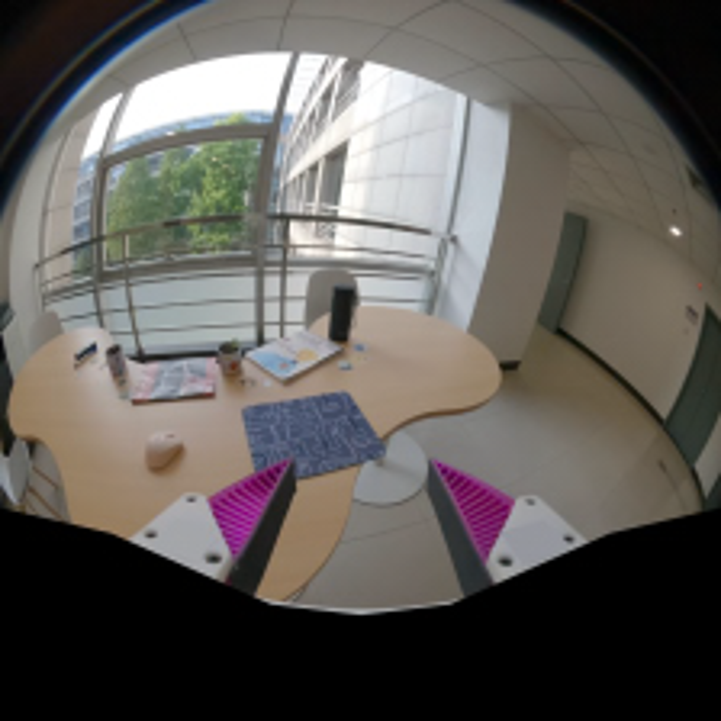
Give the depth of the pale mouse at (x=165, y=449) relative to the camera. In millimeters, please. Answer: 486 mm
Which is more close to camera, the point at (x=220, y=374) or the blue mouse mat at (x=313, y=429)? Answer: the blue mouse mat at (x=313, y=429)
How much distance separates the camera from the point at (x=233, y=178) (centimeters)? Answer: 156.1 cm
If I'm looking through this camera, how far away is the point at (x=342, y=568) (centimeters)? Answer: 99.1 cm
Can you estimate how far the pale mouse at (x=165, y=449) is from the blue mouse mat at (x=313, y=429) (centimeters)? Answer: 36.4 cm
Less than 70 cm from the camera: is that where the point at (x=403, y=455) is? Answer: no
